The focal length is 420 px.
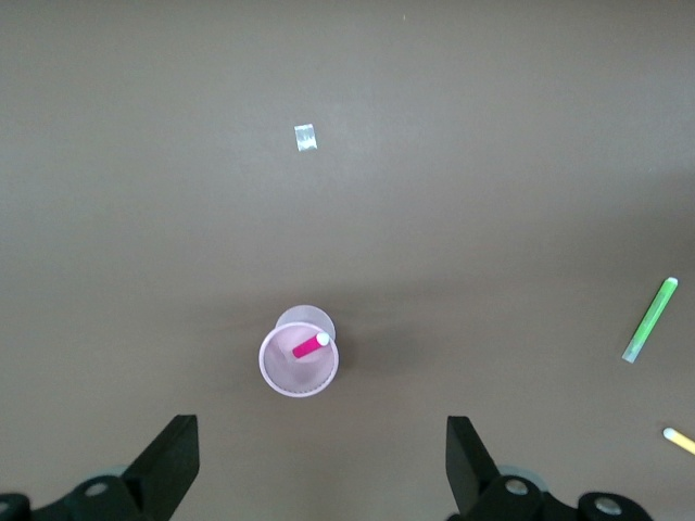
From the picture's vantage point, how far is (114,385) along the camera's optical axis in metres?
0.572

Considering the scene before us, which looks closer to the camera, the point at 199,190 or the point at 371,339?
the point at 199,190

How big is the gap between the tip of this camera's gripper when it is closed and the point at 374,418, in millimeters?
459

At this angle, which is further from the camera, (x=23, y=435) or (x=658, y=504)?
(x=658, y=504)

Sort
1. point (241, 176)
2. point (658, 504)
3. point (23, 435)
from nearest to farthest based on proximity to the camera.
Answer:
point (241, 176), point (23, 435), point (658, 504)

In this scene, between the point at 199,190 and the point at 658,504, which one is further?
the point at 658,504

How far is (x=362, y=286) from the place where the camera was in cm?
56.6

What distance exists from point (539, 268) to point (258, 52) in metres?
0.461

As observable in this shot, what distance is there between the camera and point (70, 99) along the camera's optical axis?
516mm

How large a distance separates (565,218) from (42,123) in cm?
68.3

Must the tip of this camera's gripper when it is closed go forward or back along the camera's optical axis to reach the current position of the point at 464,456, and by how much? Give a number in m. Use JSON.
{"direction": "back", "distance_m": 0.041}

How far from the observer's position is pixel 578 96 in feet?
1.778

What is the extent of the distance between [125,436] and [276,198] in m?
0.395

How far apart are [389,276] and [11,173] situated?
19.60 inches

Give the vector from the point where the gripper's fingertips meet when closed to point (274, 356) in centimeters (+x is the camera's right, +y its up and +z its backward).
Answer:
(-8.4, -5.0, -35.3)

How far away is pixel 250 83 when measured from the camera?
522 millimetres

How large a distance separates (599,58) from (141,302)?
2.221 ft

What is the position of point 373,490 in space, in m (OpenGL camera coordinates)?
(0.032, -0.329, -0.611)

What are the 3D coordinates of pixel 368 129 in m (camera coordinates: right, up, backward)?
(0.023, 0.173, -0.537)

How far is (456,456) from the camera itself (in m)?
0.134

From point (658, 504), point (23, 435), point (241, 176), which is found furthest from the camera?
point (658, 504)

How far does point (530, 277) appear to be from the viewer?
57.4cm

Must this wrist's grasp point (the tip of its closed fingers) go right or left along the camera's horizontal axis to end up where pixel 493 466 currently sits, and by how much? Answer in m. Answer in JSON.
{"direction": "right", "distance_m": 0.050}

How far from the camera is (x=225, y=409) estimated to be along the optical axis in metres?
0.584

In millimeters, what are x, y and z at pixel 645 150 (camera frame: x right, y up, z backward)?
(393, 154, -556)

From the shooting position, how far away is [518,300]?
0.578 m

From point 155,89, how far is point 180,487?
1.698 feet
